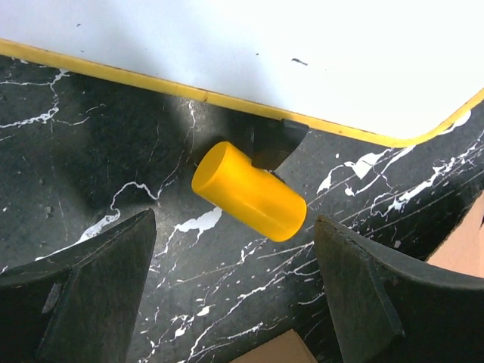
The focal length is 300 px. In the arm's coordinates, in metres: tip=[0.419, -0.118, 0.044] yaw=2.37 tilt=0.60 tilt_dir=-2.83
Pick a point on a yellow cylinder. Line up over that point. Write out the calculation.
Yellow cylinder: pixel (249, 190)
Going straight down, the gripper lands at: (231, 218)
Offset right in the picture ≈ 0.009 m
Offset up in the picture ≈ 0.015 m
Picture right, in the arm's axes = (cos(yaw), sin(yaw)) = (cos(2.37), sin(2.37)) = (-0.717, 0.697)
Picture up, in the arm's axes = (-sin(yaw), cos(yaw)) = (-0.697, -0.717)
Move = offset right × picture right + offset up × picture up = 0.009 × (-0.717, 0.697) + 0.015 × (-0.697, -0.717) = (-0.017, -0.004) m
Target = tip + move = (0.419, -0.118) + (-0.017, -0.004) = (0.402, -0.122) m
Distance to move = √((-0.017)² + (-0.004)²) = 0.017 m
Already lined up (within 0.02 m)? 0.017 < 0.02, so yes
